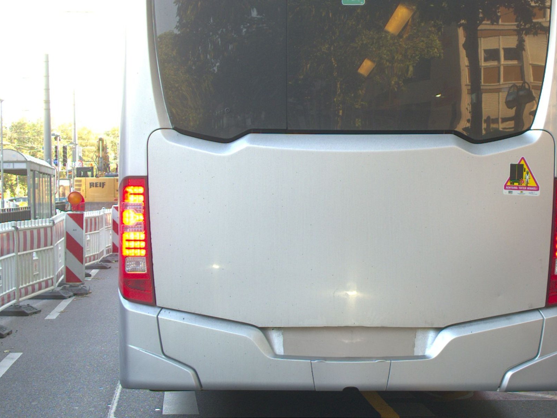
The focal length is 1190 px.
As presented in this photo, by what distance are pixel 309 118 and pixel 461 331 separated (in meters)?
1.36

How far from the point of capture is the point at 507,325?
20.6 feet

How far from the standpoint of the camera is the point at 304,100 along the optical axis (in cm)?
625

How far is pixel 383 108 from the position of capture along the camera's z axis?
245 inches

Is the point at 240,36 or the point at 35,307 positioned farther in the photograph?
the point at 35,307

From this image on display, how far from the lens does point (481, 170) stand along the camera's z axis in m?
6.28

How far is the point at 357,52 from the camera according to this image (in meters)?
6.22

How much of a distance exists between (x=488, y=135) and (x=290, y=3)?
125 centimetres

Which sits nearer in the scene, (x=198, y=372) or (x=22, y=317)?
(x=198, y=372)

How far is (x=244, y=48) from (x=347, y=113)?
64 centimetres

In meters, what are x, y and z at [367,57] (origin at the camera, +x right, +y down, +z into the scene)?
(0.47, -0.79, 6.26)

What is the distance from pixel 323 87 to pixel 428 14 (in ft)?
2.24

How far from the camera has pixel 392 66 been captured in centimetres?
627

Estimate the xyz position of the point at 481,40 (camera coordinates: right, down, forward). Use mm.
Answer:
(1063, -875, 6248)

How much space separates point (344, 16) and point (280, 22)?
0.34m

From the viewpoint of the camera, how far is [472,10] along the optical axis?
624 cm

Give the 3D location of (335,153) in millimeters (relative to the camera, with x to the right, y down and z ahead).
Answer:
(299, -291, 6255)

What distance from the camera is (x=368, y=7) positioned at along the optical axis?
20.6ft

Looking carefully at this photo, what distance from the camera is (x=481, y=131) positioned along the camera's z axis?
6.24 metres

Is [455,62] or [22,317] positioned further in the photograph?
[22,317]

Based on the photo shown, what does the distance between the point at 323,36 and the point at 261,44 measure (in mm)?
333
